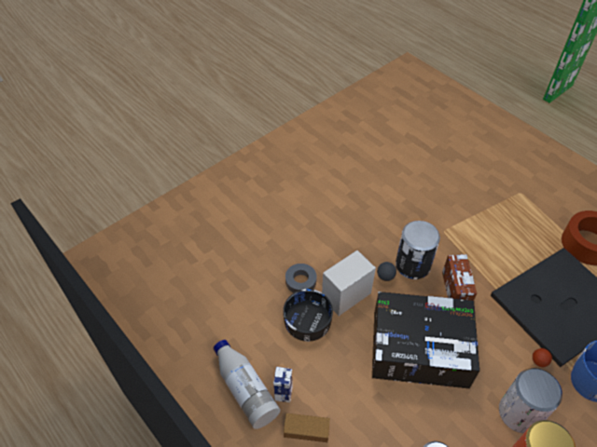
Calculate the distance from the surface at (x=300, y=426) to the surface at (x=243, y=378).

0.127 metres.

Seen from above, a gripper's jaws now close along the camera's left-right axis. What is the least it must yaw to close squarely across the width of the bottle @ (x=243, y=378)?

33°.

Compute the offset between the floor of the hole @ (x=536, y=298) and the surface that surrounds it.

0.007 metres.

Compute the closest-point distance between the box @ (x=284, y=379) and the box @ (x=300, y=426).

0.028 metres.

